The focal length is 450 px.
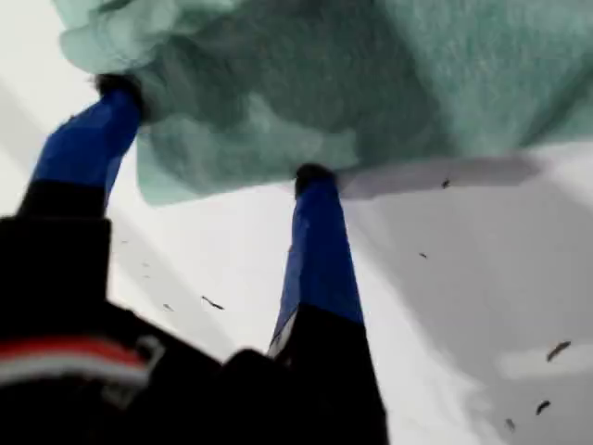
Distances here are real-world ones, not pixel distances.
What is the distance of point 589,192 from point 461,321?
6.8 cm

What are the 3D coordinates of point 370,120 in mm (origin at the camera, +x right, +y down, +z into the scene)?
(22, -30, 132)

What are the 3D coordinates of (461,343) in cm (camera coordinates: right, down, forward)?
(6.6, 4.8, 18.0)

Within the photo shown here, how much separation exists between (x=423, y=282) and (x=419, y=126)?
6.5cm

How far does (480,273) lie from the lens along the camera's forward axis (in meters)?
0.16

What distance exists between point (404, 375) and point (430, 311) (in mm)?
47

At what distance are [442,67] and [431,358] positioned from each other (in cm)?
12.5

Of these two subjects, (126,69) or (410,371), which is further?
(410,371)

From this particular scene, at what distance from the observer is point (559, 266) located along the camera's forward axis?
144 millimetres

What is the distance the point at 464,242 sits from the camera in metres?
0.15

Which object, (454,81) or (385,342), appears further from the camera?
(385,342)

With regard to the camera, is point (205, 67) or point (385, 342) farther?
point (385, 342)

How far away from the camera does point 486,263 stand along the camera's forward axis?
0.15m

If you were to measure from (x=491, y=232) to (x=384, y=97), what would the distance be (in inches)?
2.22

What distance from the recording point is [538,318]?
158 millimetres

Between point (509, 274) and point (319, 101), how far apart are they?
0.280ft

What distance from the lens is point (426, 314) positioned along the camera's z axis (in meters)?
0.18

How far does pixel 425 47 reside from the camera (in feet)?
0.38

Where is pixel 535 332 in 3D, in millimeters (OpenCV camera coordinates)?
(85, 39, 162)

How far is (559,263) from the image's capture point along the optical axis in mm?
143

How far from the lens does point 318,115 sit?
13.6 cm
